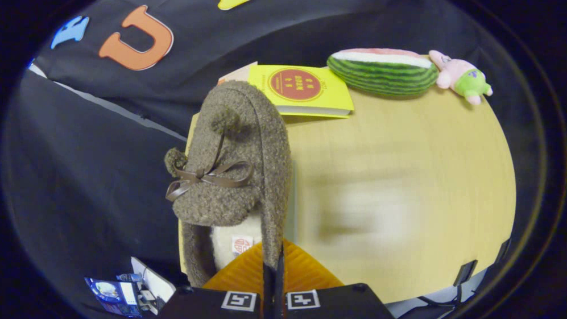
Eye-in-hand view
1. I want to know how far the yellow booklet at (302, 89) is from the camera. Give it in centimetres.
43.8 centimetres
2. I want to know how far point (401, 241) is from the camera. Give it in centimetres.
29.6 centimetres
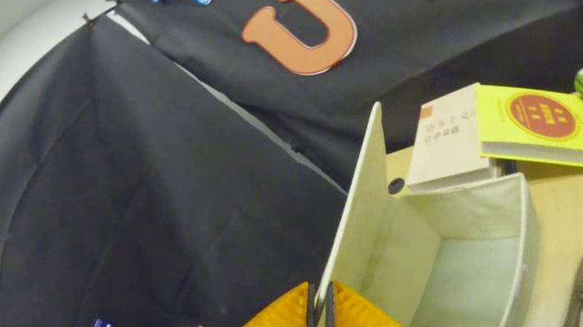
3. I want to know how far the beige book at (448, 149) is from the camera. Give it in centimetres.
44.3 centimetres
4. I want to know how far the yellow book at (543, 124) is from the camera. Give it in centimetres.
29.1 centimetres
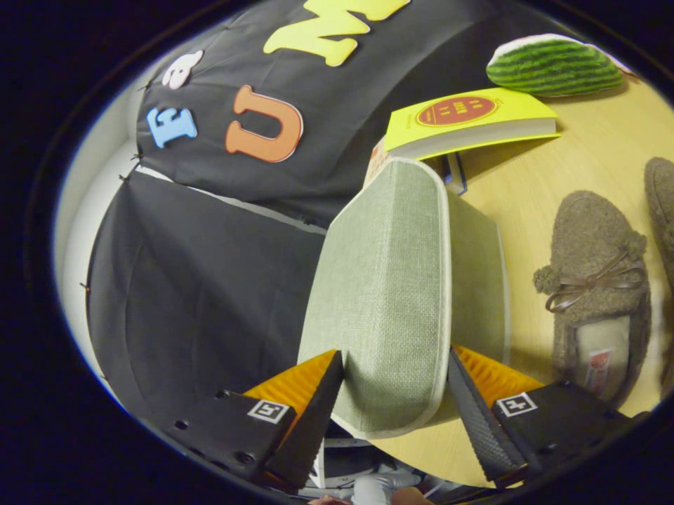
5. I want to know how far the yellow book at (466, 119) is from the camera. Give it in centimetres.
23.5 centimetres
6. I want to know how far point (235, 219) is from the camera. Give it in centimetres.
97.8 centimetres
